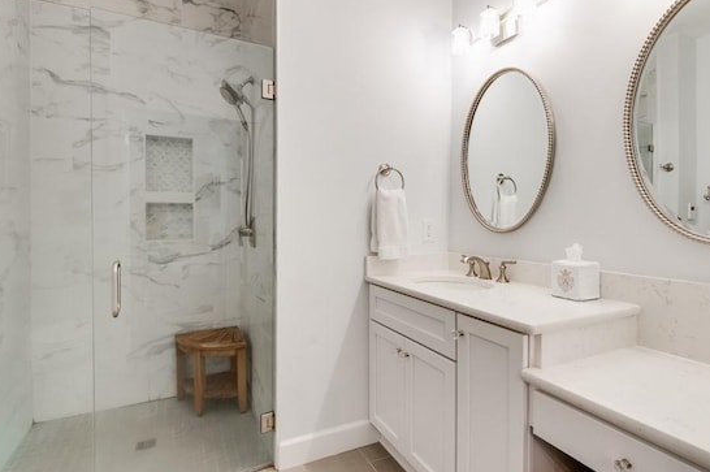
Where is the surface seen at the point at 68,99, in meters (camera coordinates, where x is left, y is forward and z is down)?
(1.24, 1.66, -0.59)

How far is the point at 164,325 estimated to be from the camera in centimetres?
189

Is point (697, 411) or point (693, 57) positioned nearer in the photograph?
point (697, 411)

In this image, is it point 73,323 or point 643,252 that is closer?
point 643,252

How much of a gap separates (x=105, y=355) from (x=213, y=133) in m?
1.13

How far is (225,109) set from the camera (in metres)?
1.87

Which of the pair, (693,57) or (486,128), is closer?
(693,57)

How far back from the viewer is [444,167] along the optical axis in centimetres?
218

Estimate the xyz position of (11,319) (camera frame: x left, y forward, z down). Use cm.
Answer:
(152, 171, 37)

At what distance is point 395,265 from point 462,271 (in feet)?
1.26

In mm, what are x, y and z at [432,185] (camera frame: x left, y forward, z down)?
(-447, 2152, -293)

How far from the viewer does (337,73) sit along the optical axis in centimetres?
189

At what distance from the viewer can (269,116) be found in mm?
1826

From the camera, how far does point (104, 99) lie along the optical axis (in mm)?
1663

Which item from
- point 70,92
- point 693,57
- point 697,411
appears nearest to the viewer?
point 697,411

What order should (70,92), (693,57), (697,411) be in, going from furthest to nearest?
(70,92) → (693,57) → (697,411)

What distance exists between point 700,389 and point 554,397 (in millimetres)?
356

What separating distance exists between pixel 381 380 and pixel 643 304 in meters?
1.14

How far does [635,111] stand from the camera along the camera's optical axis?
1.29 meters

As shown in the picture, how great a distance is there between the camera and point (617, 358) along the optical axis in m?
1.16

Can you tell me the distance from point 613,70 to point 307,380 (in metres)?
1.86

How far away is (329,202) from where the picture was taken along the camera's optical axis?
1.90 m

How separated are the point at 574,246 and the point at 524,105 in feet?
2.35
